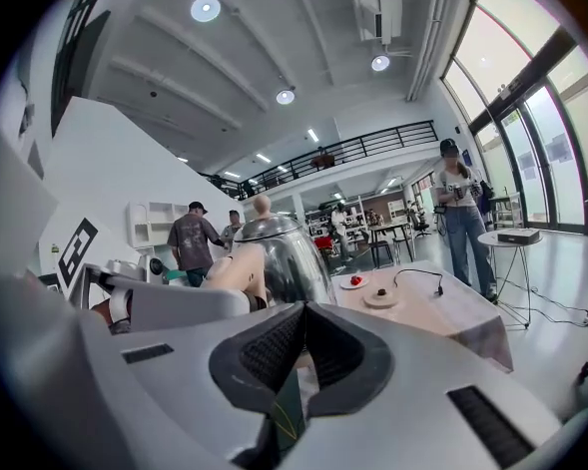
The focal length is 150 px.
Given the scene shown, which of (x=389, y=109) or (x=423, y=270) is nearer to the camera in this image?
(x=423, y=270)

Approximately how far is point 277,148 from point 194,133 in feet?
12.317

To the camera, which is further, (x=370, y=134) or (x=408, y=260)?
(x=370, y=134)

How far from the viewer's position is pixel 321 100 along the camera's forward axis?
14.035 ft

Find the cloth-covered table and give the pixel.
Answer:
(452, 315)

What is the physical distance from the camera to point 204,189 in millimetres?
2877

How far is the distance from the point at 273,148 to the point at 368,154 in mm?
4521

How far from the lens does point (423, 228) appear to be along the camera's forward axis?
4.416 m

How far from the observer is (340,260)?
12.566 ft

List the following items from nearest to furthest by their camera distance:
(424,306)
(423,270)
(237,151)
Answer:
(424,306) → (423,270) → (237,151)

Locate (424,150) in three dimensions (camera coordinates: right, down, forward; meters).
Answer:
(3.898, -2.527, 3.206)

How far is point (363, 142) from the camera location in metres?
4.090

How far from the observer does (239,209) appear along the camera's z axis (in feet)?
12.600

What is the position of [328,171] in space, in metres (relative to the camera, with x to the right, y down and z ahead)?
(1.076, -1.992, 4.384)

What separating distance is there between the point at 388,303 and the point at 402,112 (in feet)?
20.499

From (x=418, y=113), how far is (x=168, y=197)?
283.36 inches

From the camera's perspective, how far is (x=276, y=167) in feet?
17.907

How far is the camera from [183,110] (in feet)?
11.787
